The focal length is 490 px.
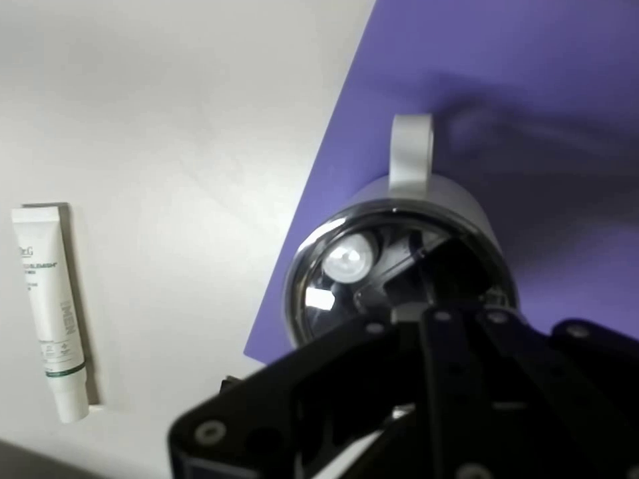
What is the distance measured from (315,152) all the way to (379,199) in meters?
0.104

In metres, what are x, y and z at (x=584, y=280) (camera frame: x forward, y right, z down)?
(0.251, 0.141, 0.022)

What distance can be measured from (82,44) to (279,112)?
120mm

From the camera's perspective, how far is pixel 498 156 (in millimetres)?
246

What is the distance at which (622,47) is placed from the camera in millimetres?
221

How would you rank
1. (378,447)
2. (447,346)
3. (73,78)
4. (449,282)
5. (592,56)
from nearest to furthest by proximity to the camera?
(378,447) < (447,346) < (449,282) < (592,56) < (73,78)

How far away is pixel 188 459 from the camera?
8.1 centimetres

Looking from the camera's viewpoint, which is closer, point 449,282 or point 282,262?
point 449,282

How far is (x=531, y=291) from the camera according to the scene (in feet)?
0.849

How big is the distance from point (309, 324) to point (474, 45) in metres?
0.160

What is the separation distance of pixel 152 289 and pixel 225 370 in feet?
0.229

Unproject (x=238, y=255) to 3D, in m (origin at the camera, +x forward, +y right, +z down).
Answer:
(0.297, -0.048, 0.010)

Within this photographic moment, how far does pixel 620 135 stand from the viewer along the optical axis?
230mm

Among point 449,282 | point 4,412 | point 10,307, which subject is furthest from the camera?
point 4,412

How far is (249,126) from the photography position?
275mm

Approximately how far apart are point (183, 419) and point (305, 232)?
0.195 metres

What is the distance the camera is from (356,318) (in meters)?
0.124

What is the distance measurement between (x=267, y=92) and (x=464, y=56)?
0.344ft

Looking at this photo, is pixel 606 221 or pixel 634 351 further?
pixel 606 221

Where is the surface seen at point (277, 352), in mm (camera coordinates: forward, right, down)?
(307, -26, 71)

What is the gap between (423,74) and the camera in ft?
0.807

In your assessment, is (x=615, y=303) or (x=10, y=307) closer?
(x=615, y=303)

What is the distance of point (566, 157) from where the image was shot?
239mm
